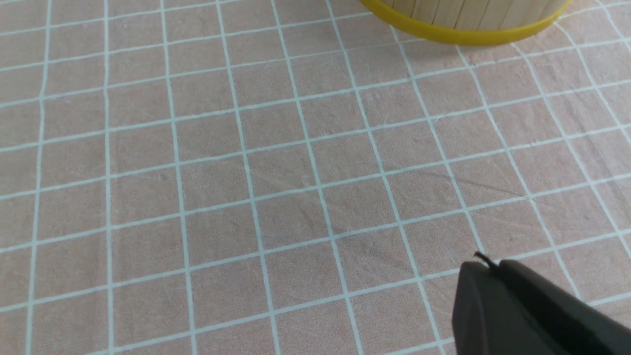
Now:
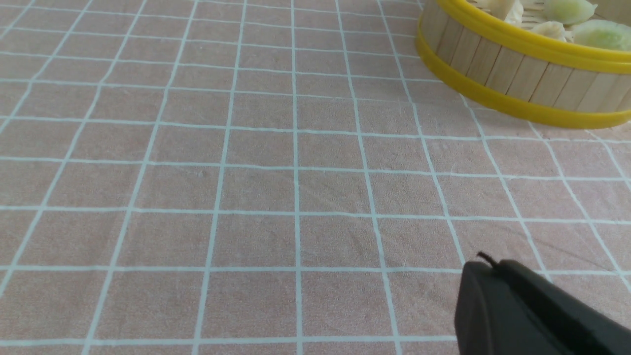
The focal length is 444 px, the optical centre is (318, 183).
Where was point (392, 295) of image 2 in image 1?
[340, 259]
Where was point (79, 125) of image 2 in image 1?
[37, 150]
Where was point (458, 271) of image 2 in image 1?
[393, 224]
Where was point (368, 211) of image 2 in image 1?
[314, 183]
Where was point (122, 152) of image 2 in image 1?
[84, 171]
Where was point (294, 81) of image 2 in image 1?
[225, 47]
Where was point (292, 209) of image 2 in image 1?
[247, 196]
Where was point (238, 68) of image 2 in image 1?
[167, 43]
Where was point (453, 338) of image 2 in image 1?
[392, 286]
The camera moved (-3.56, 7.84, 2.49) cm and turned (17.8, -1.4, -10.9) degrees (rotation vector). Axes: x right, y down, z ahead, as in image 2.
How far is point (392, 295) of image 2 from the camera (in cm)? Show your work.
Same point in image 1: (340, 259)
Lens distortion: small
With the camera's turn undone = (340, 259) rotated by (-17.8, 1.4, 10.9) degrees = (323, 418)
Shift in y = 418 - 295 = 123 px
Pixels from centre = 418 - 183 = 235 px
Depth = (focal length × move down - pixels from centre × move ahead) / shift = (444 × 7.84 - 235 × 2.49) / 123 = (3480.96 - 585.15) / 123 = 2895.81 / 123 = 23.5 cm
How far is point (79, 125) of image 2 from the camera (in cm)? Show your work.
Same point in image 1: (37, 150)
Lens distortion: small
With the camera's turn undone = (37, 150) rotated by (-17.8, 1.4, 10.9) degrees = (48, 236)
Shift in y = 236 - 125 = 111 px
Pixels from centre = 236 - 183 = 53 px
Depth = (focal length × move down - pixels from centre × move ahead) / shift = (444 × 7.84 - 53 × 2.49) / 111 = (3480.96 - 131.97) / 111 = 3348.99 / 111 = 30.2 cm
